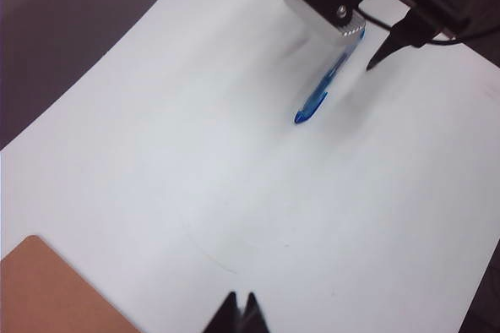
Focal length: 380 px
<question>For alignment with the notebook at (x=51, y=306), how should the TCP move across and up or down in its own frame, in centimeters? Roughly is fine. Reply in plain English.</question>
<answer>Aligning the claw with the notebook at (x=51, y=306) in the end effector's frame takes 18 centimetres to the left and 18 centimetres down.</answer>
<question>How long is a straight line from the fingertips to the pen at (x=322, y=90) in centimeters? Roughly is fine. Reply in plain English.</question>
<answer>From the fingertips, the distance to the pen at (x=322, y=90) comes to 34 centimetres.</answer>
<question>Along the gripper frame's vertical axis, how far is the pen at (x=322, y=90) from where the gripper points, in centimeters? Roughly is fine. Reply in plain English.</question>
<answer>In the gripper frame, the vertical correction needed to align with the pen at (x=322, y=90) is 6 centimetres down.</answer>
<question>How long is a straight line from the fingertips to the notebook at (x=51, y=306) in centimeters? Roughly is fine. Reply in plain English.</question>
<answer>From the fingertips, the distance to the notebook at (x=51, y=306) comes to 29 centimetres.</answer>
